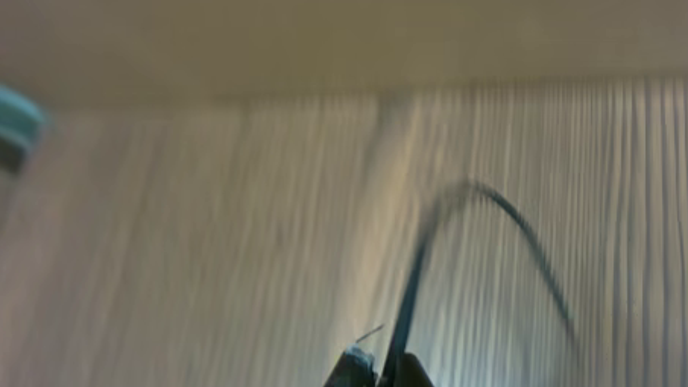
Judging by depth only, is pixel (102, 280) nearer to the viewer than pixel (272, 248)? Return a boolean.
false
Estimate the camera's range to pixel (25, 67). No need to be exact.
43 cm
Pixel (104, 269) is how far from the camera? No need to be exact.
43 cm
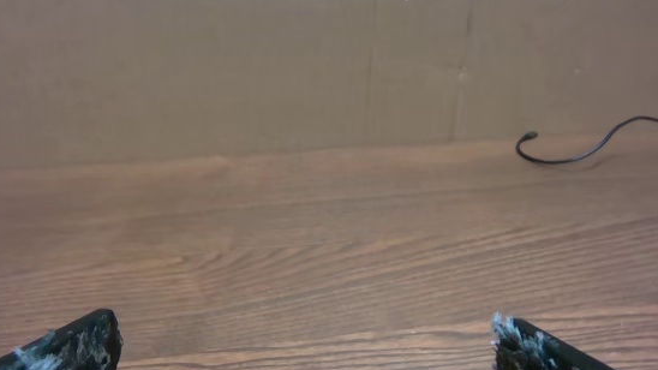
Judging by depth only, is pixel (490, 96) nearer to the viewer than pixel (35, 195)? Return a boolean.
false
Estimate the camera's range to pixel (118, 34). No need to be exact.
51 cm
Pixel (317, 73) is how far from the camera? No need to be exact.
58 cm
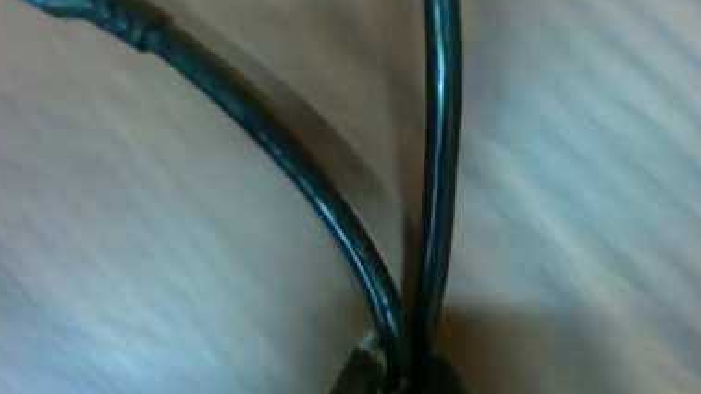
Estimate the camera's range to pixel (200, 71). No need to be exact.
9 cm
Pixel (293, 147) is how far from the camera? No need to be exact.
9 cm
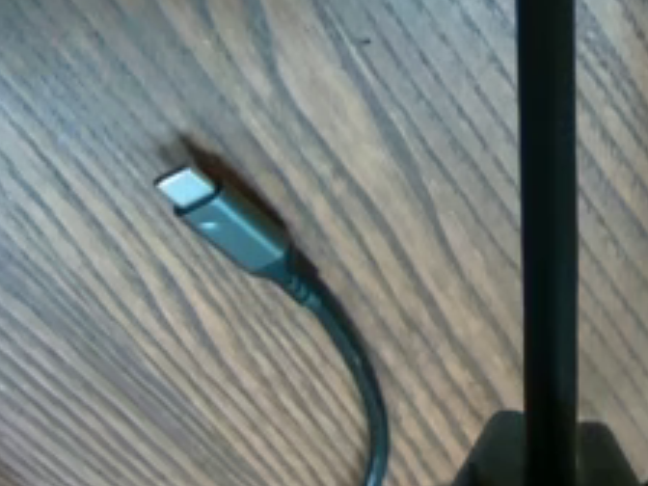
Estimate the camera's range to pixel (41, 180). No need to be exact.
19 cm
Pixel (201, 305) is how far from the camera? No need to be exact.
21 cm
